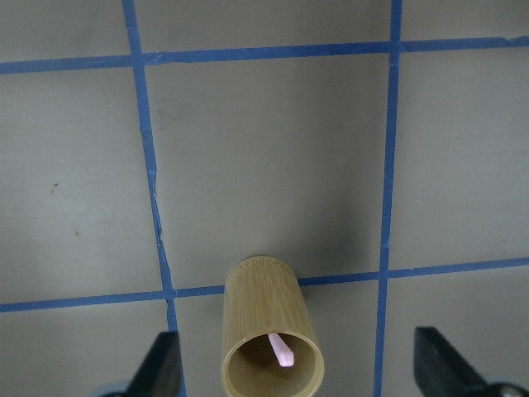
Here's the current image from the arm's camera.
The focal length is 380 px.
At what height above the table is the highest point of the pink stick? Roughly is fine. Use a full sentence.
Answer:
The top of the pink stick is 13 cm above the table.
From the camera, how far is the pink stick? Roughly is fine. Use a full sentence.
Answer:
Looking through the camera, the pink stick is about 30 cm away.
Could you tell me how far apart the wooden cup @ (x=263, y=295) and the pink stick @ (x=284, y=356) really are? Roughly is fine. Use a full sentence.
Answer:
Measured point to point, the wooden cup @ (x=263, y=295) and the pink stick @ (x=284, y=356) are 6 cm apart.
